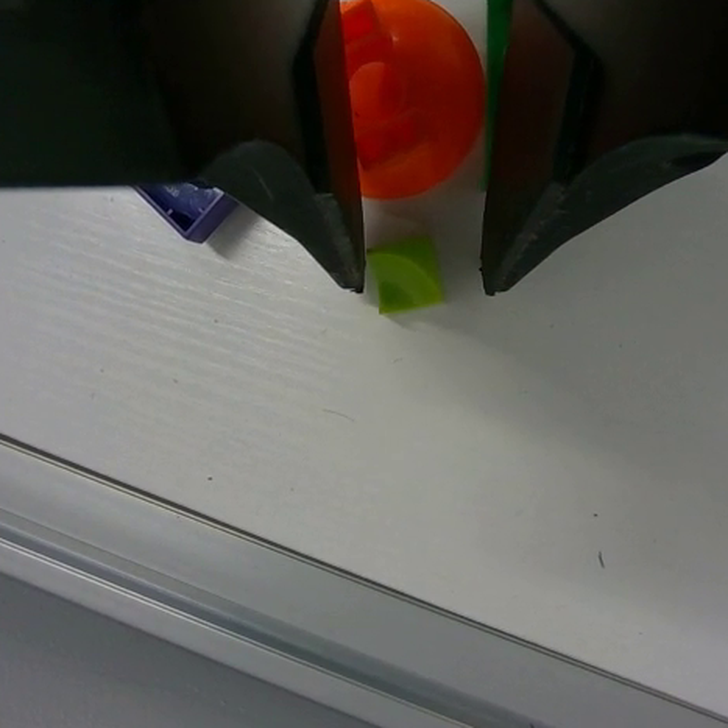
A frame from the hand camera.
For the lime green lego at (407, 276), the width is 16 millimetres.
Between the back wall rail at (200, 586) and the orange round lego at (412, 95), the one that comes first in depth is the orange round lego.
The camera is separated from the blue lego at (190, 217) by 153 millimetres.
